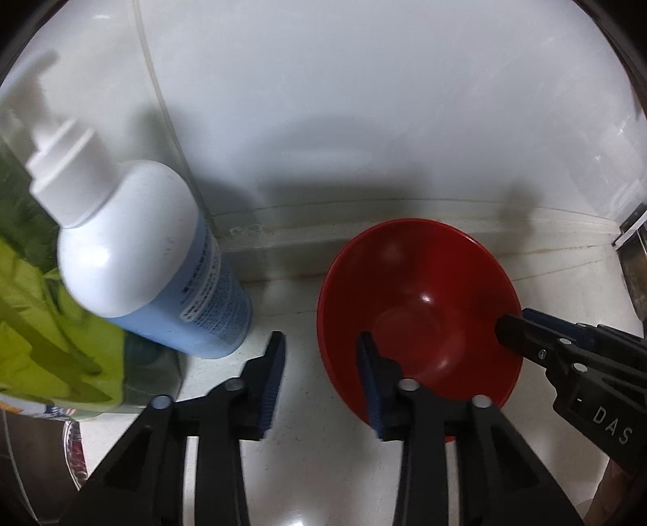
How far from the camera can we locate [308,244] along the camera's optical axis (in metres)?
0.148

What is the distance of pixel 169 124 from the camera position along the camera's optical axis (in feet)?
0.244

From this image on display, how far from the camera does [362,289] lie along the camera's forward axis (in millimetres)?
138

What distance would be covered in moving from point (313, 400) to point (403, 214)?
12.9 centimetres

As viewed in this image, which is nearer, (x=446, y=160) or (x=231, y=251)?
(x=446, y=160)

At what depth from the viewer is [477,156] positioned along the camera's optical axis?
0.108 metres

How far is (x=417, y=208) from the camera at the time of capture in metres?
0.144

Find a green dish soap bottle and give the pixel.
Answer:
(45, 324)

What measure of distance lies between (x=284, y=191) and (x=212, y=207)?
41 millimetres

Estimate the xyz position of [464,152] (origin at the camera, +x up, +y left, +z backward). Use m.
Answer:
(0.066, -0.078, -0.106)

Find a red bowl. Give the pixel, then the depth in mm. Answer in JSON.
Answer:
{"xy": [421, 320], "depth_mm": 151}

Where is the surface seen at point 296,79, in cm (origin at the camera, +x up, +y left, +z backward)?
(7.2, 0.9, -7.0)

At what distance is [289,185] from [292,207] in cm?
1.6

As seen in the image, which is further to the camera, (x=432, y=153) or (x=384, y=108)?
(x=432, y=153)

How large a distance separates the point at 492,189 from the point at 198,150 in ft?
0.579

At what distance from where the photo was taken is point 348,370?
0.372ft

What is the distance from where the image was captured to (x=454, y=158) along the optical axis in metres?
0.110

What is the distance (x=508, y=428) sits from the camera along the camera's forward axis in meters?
0.047
